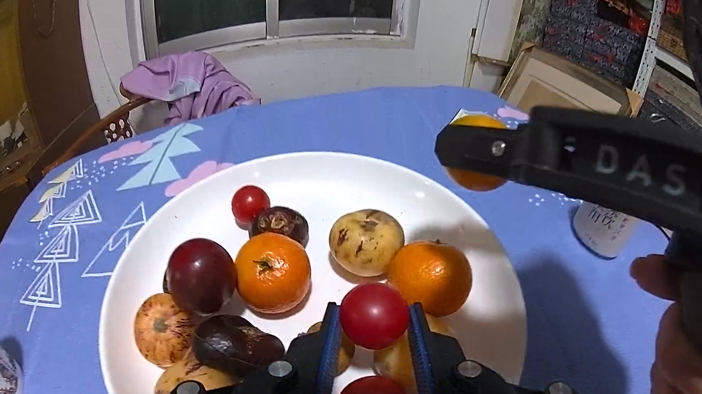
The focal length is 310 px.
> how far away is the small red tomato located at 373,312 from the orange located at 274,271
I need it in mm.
67
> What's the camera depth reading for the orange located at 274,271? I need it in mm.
151
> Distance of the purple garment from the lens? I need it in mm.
688
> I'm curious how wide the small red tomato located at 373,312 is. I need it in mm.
26
